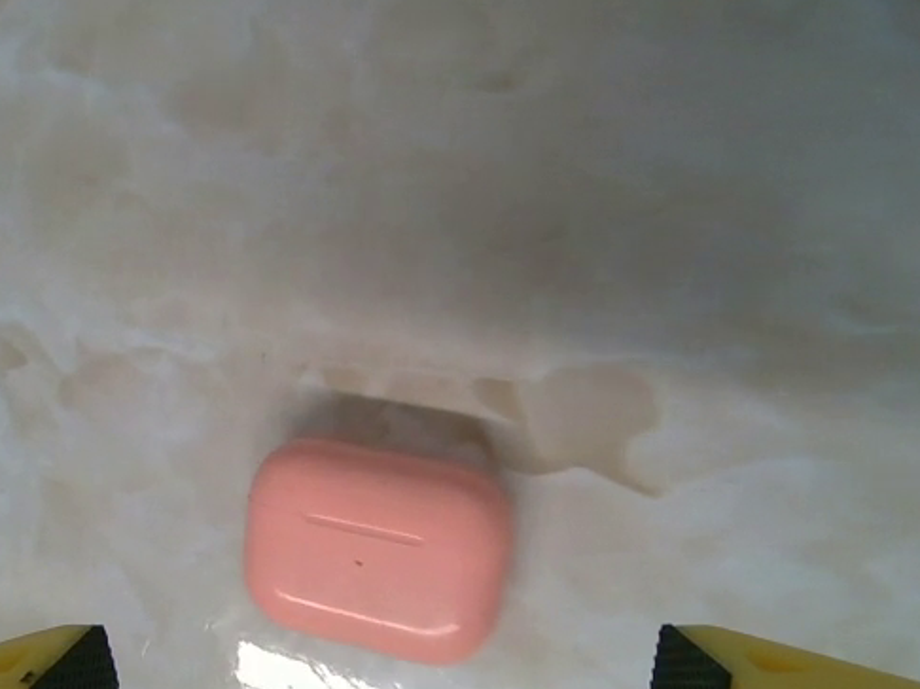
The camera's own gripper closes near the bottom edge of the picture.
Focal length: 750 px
L/R offset to the salmon-pink charging case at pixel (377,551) from the tips?
0.1 cm left.
The salmon-pink charging case — how far ahead of the fingertips along the approach axis?
5.7 cm.
